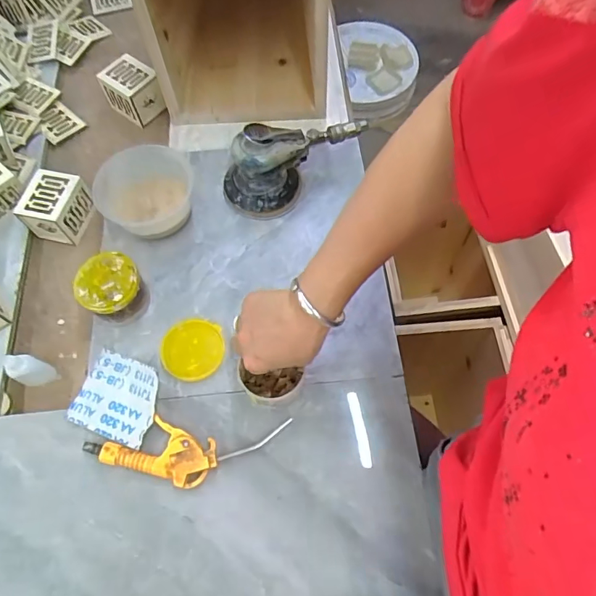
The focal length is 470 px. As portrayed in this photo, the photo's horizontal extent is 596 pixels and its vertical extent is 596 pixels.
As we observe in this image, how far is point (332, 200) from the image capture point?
2.274 ft

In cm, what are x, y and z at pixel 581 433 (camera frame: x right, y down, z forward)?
(9.7, 4.6, 15.9)

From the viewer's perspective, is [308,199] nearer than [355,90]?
Yes

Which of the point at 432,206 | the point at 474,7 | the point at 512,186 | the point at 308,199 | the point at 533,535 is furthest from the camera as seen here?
the point at 474,7

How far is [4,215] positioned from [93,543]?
47.4 centimetres

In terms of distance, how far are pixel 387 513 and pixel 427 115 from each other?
41.1 centimetres

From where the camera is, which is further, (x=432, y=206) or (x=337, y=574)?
(x=337, y=574)

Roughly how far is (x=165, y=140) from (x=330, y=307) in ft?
1.734

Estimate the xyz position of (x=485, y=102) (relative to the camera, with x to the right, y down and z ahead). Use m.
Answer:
(0.107, -0.112, 0.266)

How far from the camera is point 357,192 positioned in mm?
393

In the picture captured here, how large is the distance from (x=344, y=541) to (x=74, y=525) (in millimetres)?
298

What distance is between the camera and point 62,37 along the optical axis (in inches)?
32.91

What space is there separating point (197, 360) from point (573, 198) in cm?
47.1

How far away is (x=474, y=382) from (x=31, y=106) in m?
0.964

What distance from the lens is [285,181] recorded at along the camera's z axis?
0.685 metres

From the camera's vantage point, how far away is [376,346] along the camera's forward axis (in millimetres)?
606

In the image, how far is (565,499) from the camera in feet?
0.519

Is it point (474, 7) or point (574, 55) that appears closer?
point (574, 55)

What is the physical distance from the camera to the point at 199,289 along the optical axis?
2.111 ft

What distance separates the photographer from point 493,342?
0.844 m

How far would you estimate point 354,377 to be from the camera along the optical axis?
0.588m

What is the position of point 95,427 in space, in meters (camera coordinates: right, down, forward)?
(-0.244, 0.155, 0.562)

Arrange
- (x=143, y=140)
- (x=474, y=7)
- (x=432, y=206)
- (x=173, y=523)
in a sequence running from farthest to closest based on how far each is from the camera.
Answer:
(x=474, y=7) > (x=143, y=140) > (x=173, y=523) > (x=432, y=206)
